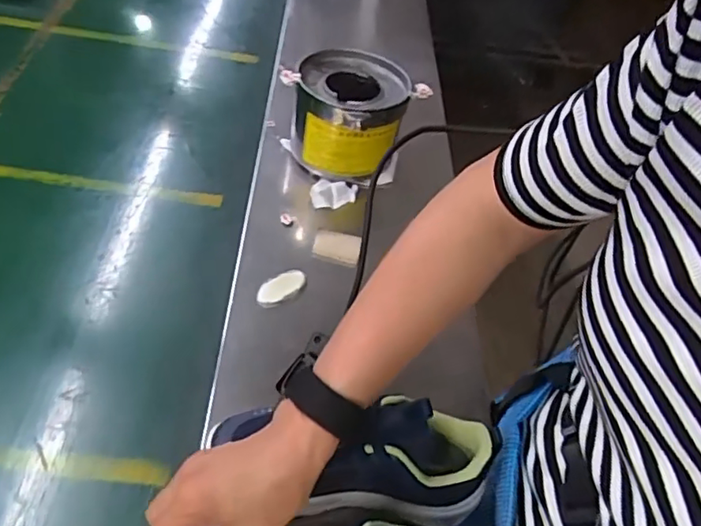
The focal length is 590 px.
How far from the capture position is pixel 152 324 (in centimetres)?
64.7

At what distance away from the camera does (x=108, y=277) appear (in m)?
0.640

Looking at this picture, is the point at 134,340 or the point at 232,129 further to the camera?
the point at 232,129

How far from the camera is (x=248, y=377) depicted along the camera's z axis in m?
0.544

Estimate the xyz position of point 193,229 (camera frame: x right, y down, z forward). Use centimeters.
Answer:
(-19.0, -4.1, 70.1)

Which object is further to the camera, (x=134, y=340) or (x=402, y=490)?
(x=134, y=340)

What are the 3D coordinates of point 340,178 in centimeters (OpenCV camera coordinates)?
(-1.3, -10.6, 74.0)

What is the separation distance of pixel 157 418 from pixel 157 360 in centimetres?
11.6

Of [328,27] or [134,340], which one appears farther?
[328,27]

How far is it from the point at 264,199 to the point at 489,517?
16.69 inches

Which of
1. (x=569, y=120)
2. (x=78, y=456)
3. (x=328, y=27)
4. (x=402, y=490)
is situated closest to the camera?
(x=569, y=120)

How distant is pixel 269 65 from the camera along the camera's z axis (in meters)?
0.978

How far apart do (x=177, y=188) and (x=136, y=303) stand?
161 mm

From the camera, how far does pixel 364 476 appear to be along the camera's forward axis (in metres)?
0.437

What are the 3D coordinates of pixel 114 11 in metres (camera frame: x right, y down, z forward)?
(-0.486, -0.516, 1.182)

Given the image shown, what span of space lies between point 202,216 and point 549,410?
1.545ft

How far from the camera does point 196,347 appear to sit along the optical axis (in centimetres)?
66.4

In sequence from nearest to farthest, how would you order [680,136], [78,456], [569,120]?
[680,136] → [569,120] → [78,456]

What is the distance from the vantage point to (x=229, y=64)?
939 millimetres

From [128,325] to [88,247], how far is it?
0.106 metres

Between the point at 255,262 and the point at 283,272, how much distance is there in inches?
1.26

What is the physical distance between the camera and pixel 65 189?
0.687 m

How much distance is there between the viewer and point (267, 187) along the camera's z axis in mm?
723
